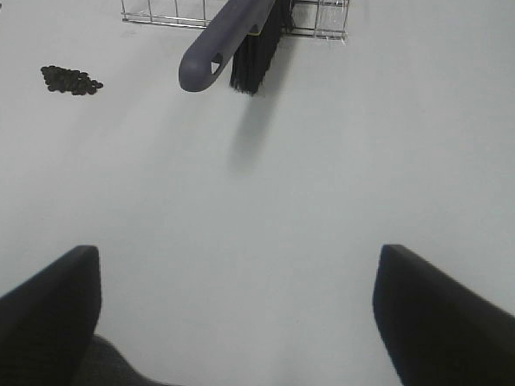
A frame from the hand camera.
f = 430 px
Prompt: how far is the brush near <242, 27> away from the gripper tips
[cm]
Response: 31.8 centimetres

